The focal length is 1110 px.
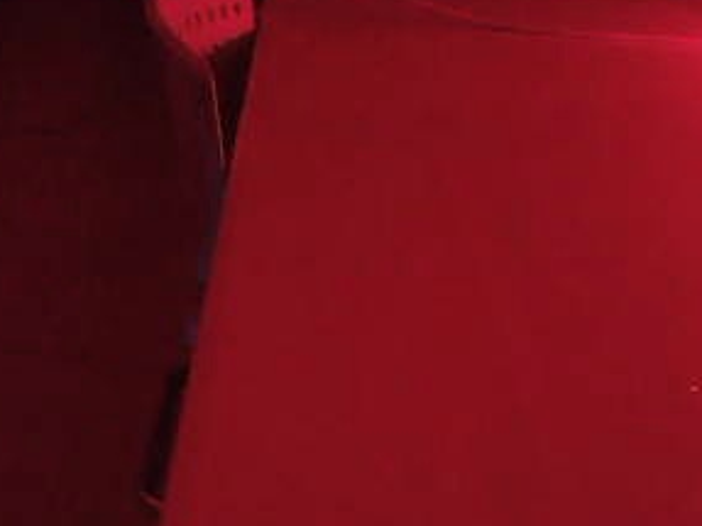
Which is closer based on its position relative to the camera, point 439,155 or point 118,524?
point 439,155

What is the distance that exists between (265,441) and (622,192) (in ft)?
1.386

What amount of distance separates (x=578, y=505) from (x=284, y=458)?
0.114 meters

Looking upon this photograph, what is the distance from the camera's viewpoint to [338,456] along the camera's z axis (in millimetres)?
437

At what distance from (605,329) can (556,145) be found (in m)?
0.326

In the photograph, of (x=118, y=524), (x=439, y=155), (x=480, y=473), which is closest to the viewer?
(x=480, y=473)

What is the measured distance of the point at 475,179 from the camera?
0.780 meters

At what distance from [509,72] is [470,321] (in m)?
0.558

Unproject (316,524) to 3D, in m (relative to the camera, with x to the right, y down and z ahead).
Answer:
(-0.012, 0.094, 0.393)

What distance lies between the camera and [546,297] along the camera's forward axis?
1.987 feet

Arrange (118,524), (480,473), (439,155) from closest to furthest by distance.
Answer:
(480,473) → (439,155) → (118,524)

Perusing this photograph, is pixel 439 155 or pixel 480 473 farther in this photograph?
pixel 439 155

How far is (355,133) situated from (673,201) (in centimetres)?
23.6

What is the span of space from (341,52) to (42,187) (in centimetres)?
151.2

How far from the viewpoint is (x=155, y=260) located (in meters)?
2.164

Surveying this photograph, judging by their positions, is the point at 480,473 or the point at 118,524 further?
the point at 118,524

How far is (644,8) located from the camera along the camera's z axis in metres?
1.454

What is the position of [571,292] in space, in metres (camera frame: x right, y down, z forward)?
(0.120, 0.016, 0.613)

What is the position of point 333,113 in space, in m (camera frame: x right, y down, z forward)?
(-0.014, -0.118, 0.896)

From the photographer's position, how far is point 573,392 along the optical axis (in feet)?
1.660

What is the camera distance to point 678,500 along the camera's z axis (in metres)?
0.433

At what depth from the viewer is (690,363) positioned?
0.548m

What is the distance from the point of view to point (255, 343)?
518 mm
